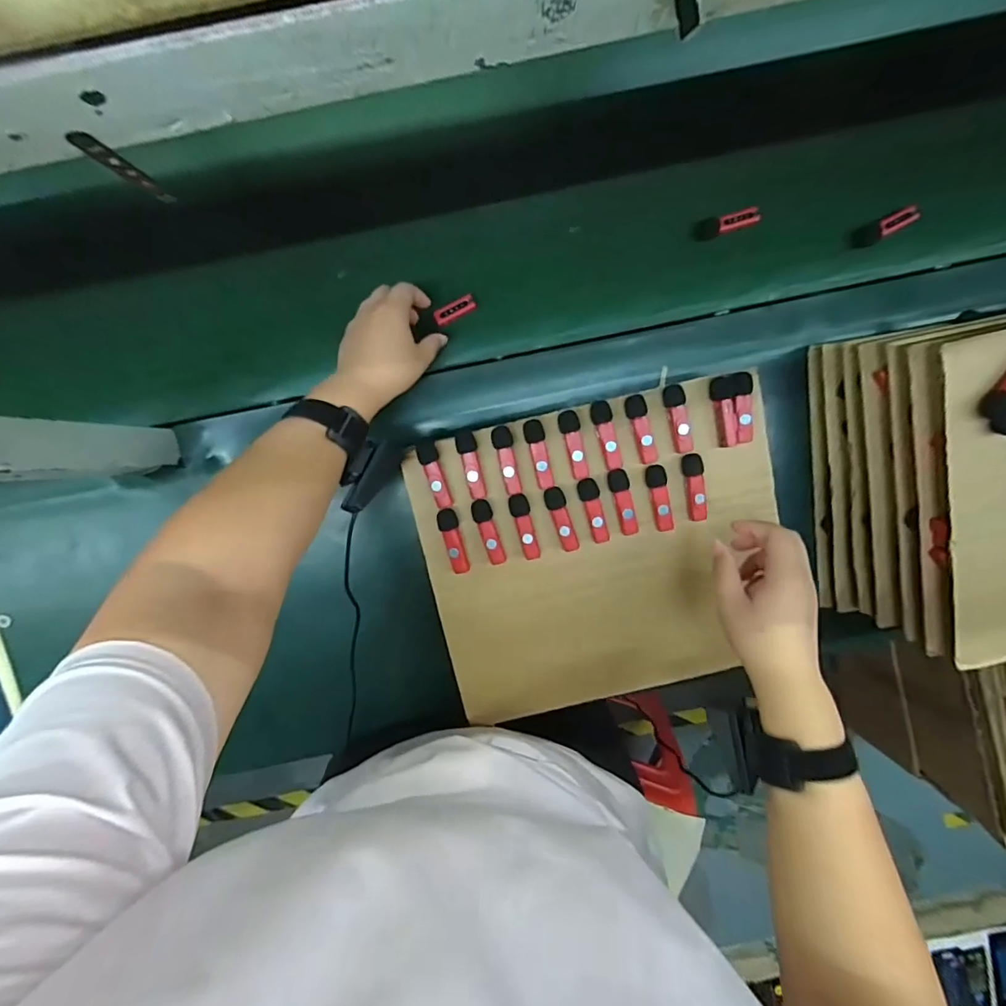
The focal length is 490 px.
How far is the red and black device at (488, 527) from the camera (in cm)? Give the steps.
Endpoints: (477, 499), (499, 564)
Real size ≈ 6.6 cm
Size in pixels = √((499 − 477)² + (564 − 499)²) = 69 px
Distance = focal length × real size ÷ size in pixels = 490 × 6.6 ÷ 69 = 46.9 cm
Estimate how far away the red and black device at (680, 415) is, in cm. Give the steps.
Endpoints: (670, 385), (684, 454)
Real size ≈ 6.6 cm
Size in pixels = √((684 − 670)² + (454 − 385)²) = 70 px
Distance = focal length × real size ÷ size in pixels = 490 × 6.6 ÷ 70 = 46.2 cm
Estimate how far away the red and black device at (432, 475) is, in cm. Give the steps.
Endpoints: (423, 442), (445, 508)
Real size ≈ 6.6 cm
Size in pixels = √((445 − 423)² + (508 − 442)²) = 70 px
Distance = focal length × real size ÷ size in pixels = 490 × 6.6 ÷ 70 = 46.2 cm
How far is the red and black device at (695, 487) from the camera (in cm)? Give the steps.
Endpoints: (690, 453), (699, 521)
Real size ≈ 6.7 cm
Size in pixels = √((699 − 690)² + (521 − 453)²) = 69 px
Distance = focal length × real size ÷ size in pixels = 490 × 6.7 ÷ 69 = 47.6 cm
